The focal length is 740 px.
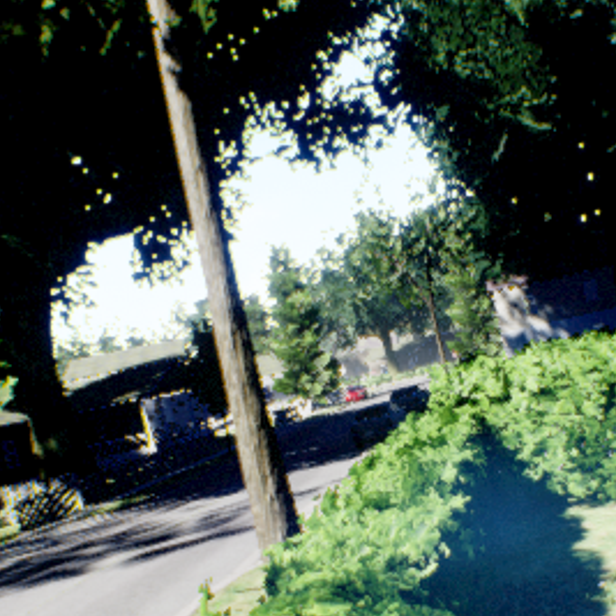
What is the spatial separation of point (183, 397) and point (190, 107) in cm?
6327

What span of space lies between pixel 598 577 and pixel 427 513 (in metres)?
4.99

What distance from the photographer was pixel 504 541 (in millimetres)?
11538

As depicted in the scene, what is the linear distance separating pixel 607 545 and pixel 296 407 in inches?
2205

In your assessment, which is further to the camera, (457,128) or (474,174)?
(474,174)

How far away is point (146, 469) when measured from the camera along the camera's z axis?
37.6 meters

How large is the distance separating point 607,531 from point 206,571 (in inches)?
318

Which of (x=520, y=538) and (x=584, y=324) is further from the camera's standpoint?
(x=584, y=324)

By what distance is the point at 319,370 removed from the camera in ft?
237

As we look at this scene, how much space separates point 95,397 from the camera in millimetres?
53754

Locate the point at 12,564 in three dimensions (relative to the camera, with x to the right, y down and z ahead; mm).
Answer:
(-8282, 7413, 21580)

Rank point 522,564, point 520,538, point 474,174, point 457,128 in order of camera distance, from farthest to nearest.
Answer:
point 474,174
point 457,128
point 520,538
point 522,564

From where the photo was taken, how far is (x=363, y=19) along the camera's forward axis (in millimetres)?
35984

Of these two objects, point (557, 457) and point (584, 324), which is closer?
point (557, 457)

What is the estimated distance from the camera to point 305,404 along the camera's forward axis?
223ft

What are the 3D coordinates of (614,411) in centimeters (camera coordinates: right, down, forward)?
(528, 178, 1197)

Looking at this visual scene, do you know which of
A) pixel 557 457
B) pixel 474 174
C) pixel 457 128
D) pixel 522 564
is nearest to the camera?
pixel 522 564

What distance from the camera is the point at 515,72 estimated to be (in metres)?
37.3

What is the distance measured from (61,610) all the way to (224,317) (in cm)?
656

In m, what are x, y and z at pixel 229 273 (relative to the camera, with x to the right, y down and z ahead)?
(-1.37, -0.52, 14.49)

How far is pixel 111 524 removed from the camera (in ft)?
81.5

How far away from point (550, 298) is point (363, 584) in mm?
58067

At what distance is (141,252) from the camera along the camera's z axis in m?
46.3
